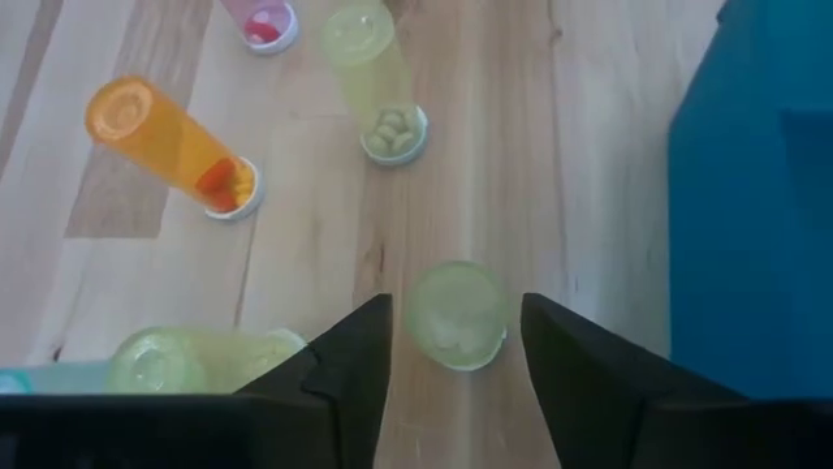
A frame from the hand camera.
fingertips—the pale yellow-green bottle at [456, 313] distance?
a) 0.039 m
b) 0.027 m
a) 0.039 m
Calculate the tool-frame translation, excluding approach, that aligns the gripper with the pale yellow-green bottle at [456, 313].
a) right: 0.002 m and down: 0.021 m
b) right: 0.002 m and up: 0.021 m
a) right: 0.002 m and down: 0.021 m
